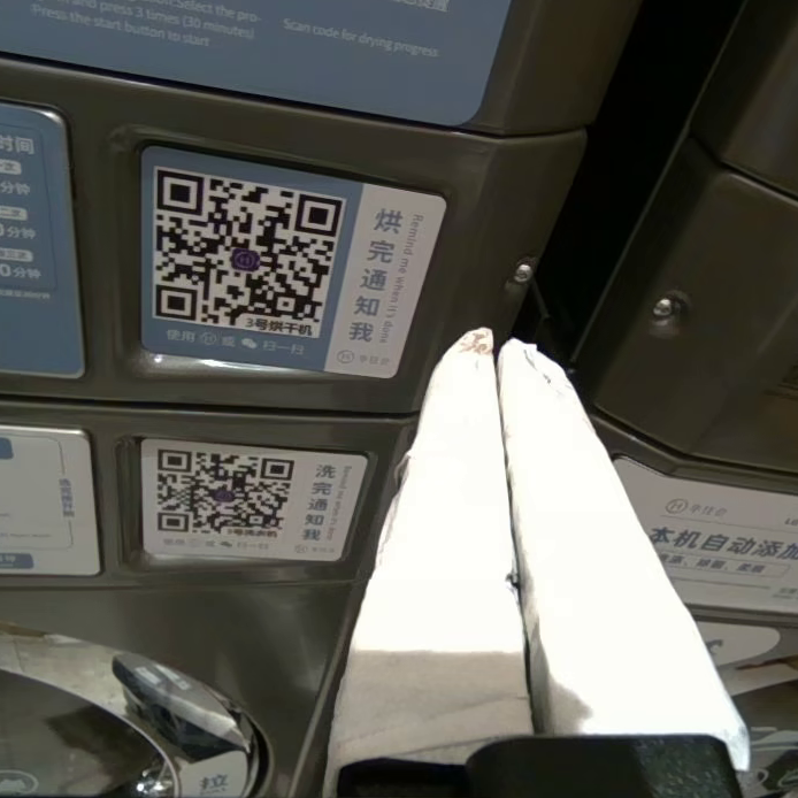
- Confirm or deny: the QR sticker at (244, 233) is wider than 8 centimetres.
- no
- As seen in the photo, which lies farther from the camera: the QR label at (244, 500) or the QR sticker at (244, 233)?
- the QR label
